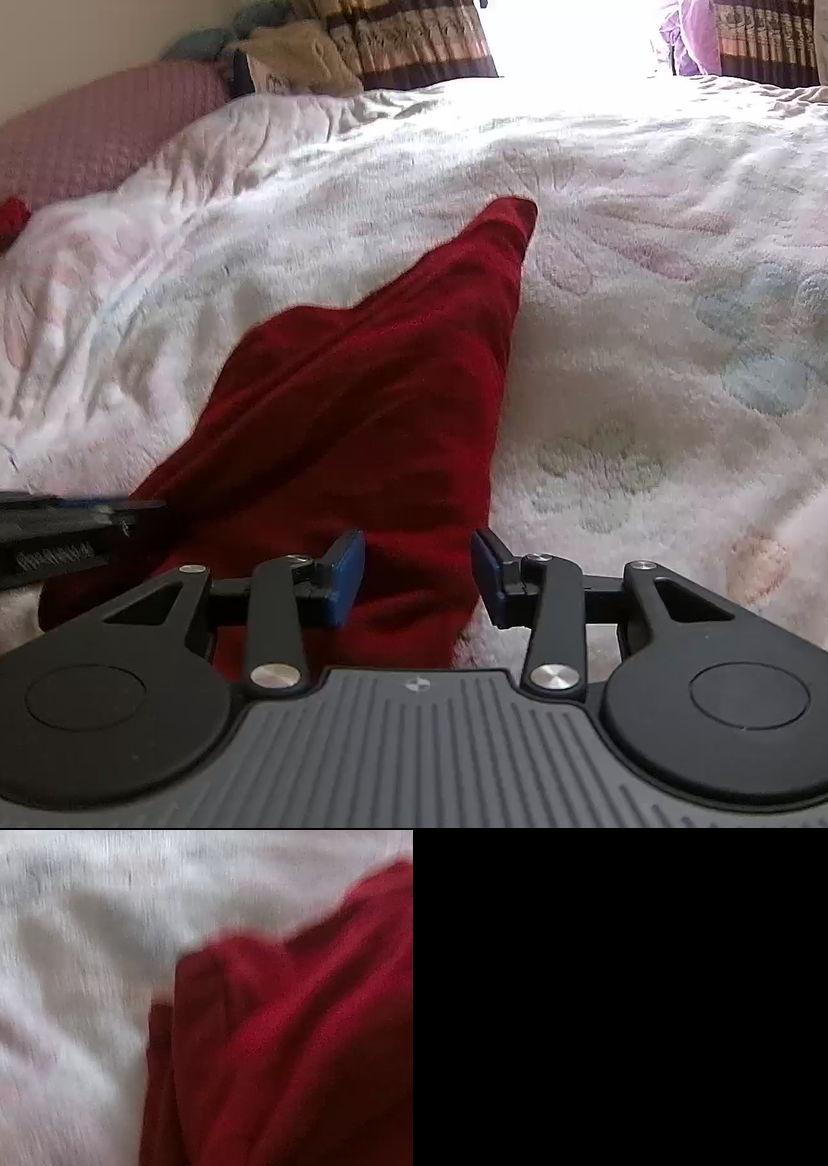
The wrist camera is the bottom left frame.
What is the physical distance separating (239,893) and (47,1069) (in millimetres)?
229

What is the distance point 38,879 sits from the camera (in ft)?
1.392

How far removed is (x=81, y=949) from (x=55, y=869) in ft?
0.488

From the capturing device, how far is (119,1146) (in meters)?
0.204

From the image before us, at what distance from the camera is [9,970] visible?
0.322 m

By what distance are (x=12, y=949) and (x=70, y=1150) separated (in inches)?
8.13

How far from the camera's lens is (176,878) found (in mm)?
411

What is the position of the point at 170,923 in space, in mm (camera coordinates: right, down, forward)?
(-28, -59, 355)

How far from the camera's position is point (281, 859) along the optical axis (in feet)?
1.441

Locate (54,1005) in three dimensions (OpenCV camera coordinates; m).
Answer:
(-0.101, 0.003, 0.292)

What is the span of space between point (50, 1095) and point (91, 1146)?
3.8 centimetres

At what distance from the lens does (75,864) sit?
0.442 m

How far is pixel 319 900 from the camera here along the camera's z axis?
375 mm

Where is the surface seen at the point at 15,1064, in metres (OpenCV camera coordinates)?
(-0.108, 0.035, 0.239)

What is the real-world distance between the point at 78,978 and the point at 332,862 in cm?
27.6

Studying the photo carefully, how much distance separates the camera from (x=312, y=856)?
44.4cm

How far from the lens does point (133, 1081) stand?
23.8 cm

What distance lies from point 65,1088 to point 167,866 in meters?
0.268
